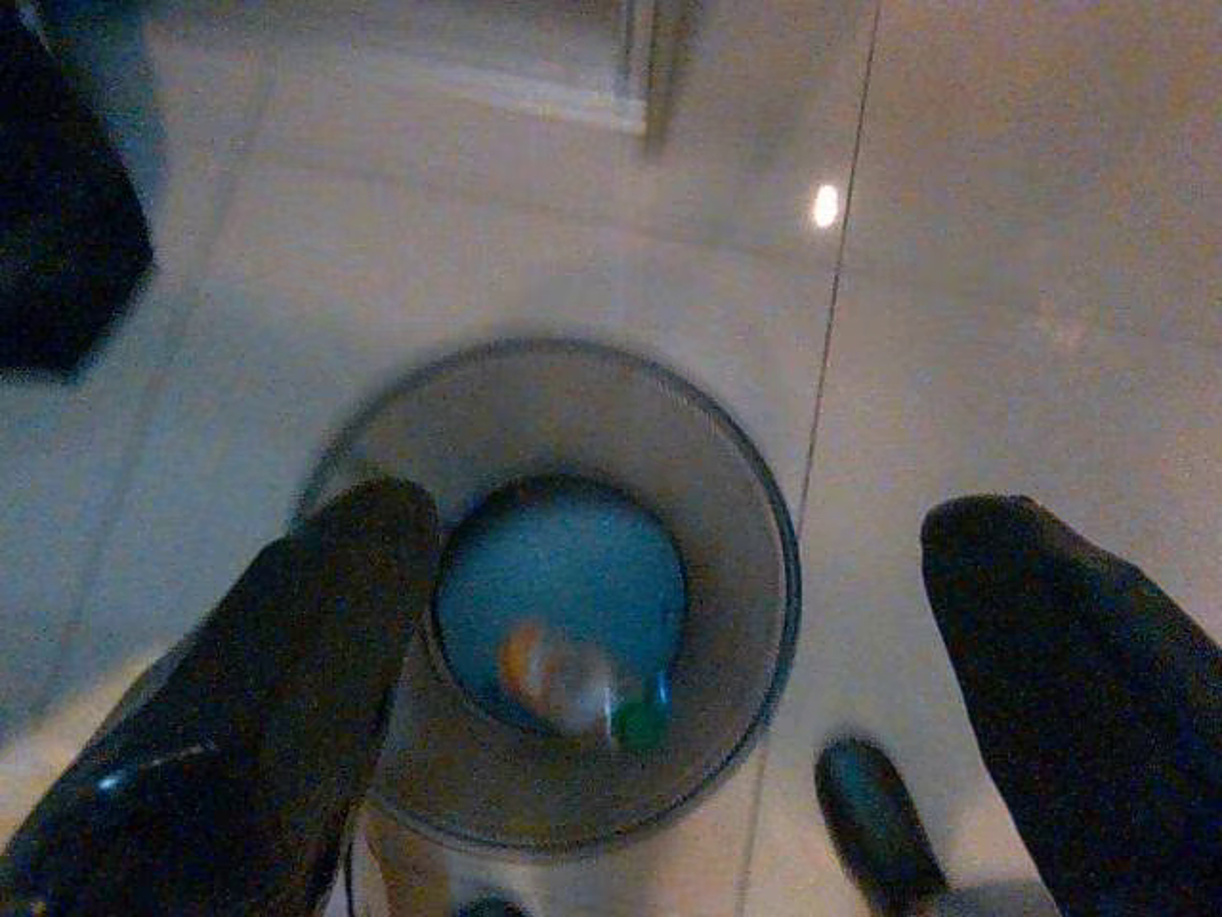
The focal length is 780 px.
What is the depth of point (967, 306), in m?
0.671
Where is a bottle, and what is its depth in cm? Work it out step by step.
Location: (562, 679)
Edges: (563, 735), (598, 650)
Apparent span = √((598 − 563)² + (735 − 650)²) = 92 px
Actual span ≈ 6.5 cm
Depth = focal length × actual span / apparent span = 780 × 6.5 / 92 = 55.1 cm
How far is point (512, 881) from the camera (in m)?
0.572
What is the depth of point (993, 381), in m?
0.659
